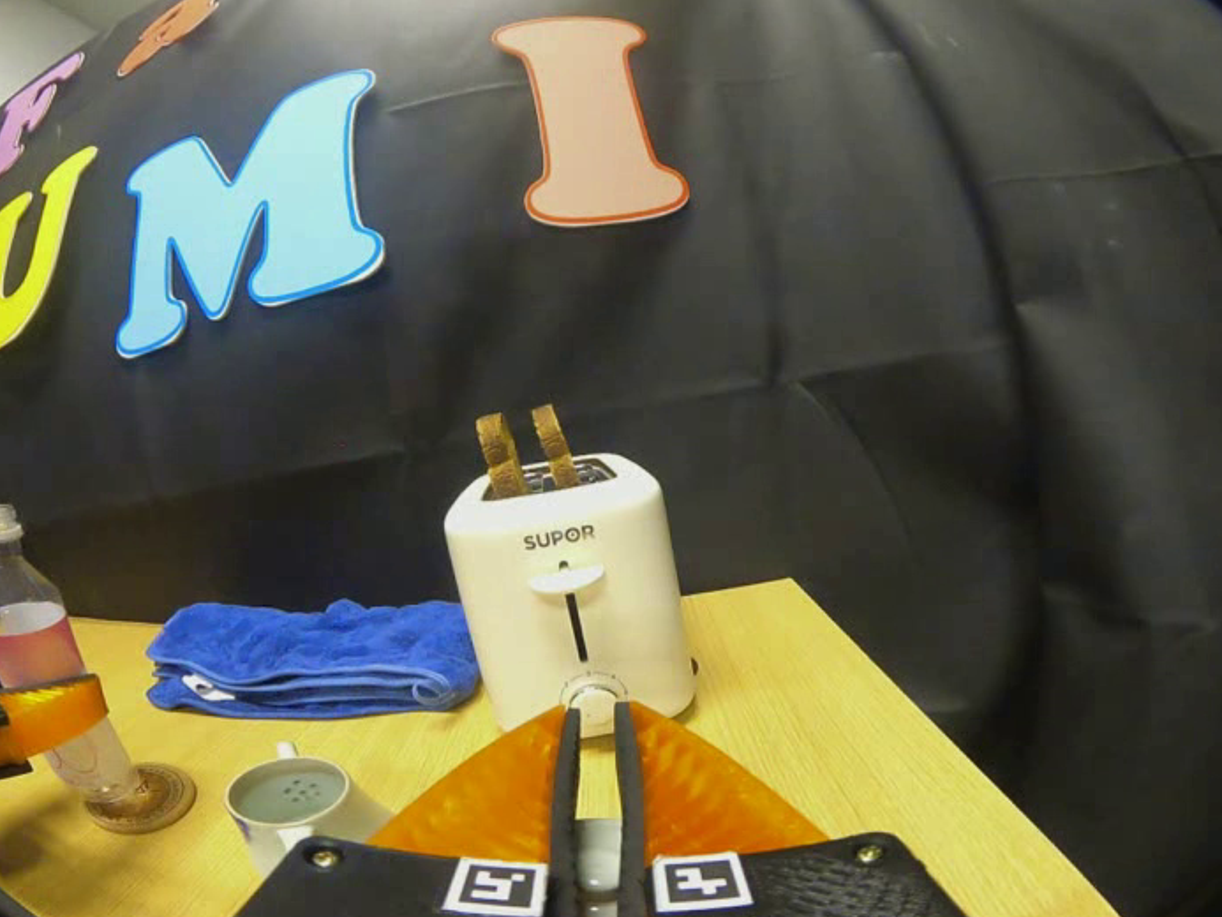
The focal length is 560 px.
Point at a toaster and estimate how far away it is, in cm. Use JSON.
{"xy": [559, 552], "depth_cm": 28.0}
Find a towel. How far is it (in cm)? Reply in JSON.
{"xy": [254, 663], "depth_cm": 38.4}
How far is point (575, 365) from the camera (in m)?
0.512
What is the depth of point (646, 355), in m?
0.514
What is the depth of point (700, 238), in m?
0.502
